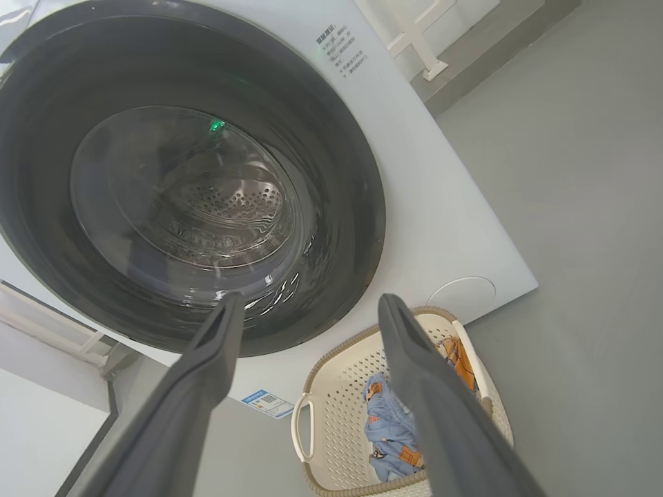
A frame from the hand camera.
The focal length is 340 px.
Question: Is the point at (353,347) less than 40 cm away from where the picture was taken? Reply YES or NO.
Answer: NO

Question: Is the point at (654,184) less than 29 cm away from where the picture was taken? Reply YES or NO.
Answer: NO

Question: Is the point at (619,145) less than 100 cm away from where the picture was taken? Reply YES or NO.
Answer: YES

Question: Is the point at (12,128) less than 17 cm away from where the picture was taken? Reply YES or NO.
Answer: NO

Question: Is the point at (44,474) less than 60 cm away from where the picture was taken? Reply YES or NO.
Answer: NO

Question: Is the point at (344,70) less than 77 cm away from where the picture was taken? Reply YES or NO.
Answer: YES

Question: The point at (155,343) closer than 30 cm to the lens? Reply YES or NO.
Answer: NO

